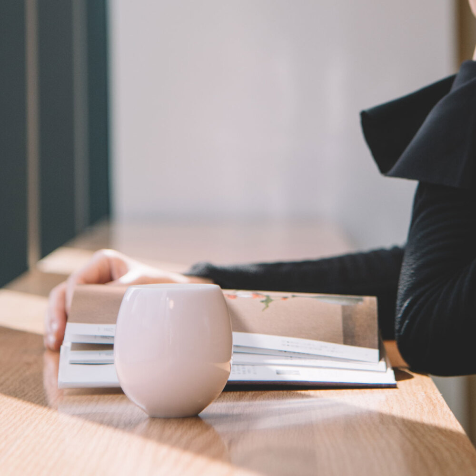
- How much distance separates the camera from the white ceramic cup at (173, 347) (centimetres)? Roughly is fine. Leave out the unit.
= 62
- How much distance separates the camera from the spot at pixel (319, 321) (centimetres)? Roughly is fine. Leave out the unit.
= 76
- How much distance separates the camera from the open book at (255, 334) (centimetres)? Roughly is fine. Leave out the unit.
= 75
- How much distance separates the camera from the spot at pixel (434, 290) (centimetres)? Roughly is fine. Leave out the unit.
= 81
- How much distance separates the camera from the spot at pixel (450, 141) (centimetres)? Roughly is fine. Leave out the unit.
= 86
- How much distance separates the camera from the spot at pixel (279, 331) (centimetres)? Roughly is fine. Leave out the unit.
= 75
